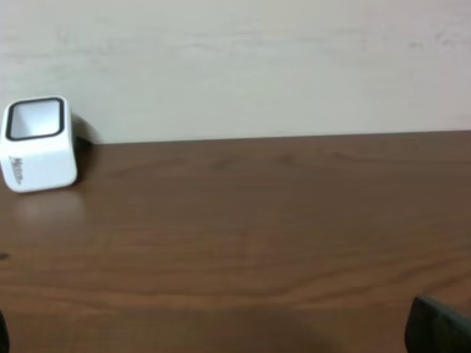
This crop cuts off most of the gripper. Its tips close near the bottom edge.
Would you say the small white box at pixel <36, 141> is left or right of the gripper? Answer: left
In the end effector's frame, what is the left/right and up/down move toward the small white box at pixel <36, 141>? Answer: 0.197 m left, 0.068 m down
